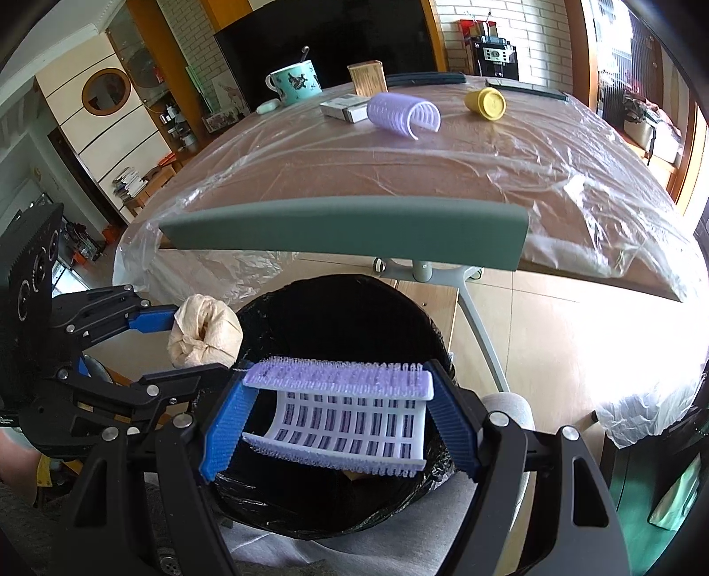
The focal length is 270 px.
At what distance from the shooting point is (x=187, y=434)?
6.5cm

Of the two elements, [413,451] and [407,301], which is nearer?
[413,451]

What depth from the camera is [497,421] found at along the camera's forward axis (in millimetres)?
68

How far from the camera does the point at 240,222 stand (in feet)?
0.578

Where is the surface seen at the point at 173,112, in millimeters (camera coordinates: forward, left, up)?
(1776, 1603, 1772)

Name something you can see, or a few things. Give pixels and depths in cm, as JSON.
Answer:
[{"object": "flat white box", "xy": [343, 109], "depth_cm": 26.4}, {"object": "wad", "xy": [205, 338], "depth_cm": 14.8}, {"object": "yellow cap", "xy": [485, 103], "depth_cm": 18.9}, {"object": "teal mug", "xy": [294, 82], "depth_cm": 38.1}, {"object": "wooden block", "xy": [365, 79], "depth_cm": 29.4}, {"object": "whole purple roller", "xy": [401, 113], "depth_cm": 19.0}]

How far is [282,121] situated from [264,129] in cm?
3.2

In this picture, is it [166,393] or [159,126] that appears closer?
[166,393]

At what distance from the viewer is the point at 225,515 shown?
0.487 feet

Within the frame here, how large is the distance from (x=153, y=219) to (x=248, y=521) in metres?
0.298

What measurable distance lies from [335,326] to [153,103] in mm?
3002

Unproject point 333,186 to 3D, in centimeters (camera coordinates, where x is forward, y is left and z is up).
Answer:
(18.8, 0.5, 8.2)

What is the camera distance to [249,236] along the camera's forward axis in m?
0.187

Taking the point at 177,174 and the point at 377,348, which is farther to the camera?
the point at 177,174

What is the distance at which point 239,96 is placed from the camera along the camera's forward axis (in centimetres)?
168.2

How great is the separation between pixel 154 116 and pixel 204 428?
3.132 m

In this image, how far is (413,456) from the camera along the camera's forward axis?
0.287 ft

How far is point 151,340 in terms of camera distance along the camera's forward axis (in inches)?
50.57
